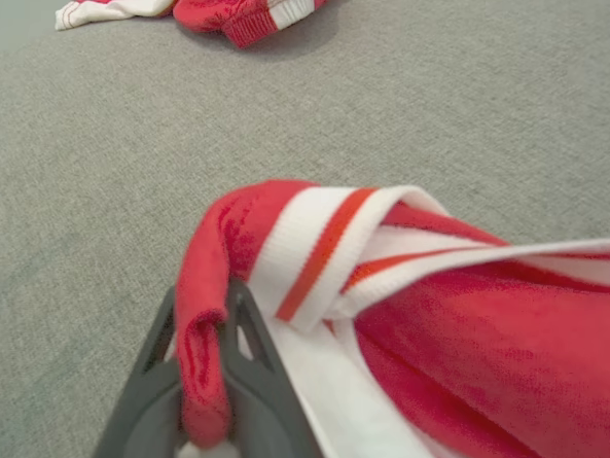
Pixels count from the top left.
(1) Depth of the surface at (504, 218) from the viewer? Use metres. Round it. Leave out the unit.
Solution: 0.21
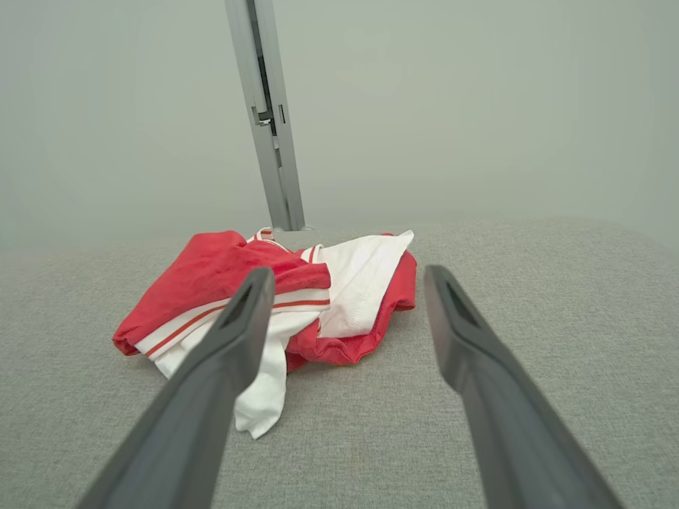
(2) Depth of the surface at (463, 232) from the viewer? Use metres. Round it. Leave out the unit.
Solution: 0.48
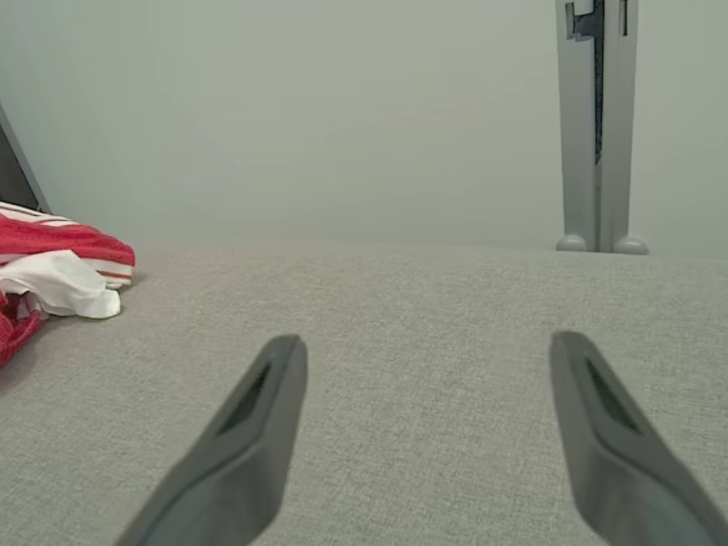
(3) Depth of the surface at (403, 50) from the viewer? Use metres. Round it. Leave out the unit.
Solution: 0.73
